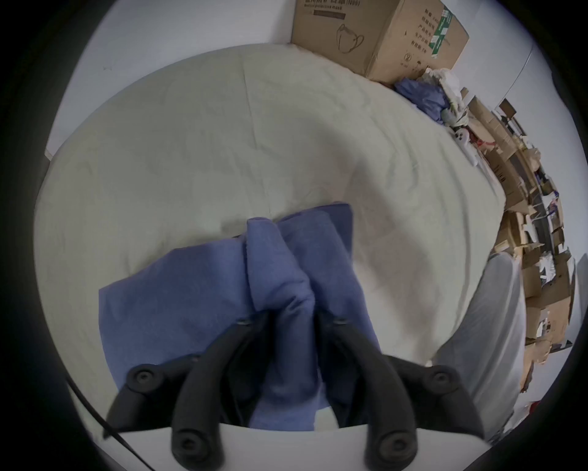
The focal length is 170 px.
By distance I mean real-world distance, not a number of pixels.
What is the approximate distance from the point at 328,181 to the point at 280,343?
16.7 cm

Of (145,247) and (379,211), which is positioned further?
(379,211)

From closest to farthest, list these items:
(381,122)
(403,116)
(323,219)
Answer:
1. (323,219)
2. (381,122)
3. (403,116)

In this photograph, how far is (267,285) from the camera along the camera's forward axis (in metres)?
0.114

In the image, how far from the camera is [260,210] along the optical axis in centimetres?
16.6

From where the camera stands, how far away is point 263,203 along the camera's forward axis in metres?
0.169

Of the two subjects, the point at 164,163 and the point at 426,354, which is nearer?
the point at 426,354

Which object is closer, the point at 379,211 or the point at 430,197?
the point at 379,211

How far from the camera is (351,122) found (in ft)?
0.788

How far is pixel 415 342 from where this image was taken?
0.139 meters

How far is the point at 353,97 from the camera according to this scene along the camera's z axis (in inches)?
11.16

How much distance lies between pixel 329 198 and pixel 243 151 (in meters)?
0.118

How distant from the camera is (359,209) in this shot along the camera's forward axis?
0.182 m

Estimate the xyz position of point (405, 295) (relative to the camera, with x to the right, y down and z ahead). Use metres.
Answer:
(0.120, 0.064, 0.156)

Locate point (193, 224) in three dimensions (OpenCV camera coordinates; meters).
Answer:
(-0.100, -0.012, 0.153)

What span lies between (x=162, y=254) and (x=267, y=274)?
0.370ft

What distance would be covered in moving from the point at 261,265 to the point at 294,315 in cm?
4.0

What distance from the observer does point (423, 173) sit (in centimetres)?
22.9

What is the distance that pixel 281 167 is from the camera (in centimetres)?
18.7

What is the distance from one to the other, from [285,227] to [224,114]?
219mm

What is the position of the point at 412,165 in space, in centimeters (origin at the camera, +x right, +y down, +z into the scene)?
(19.7, -11.7, 23.0)

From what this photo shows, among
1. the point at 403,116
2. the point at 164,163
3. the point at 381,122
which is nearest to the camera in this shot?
the point at 164,163

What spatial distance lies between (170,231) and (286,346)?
0.149 m
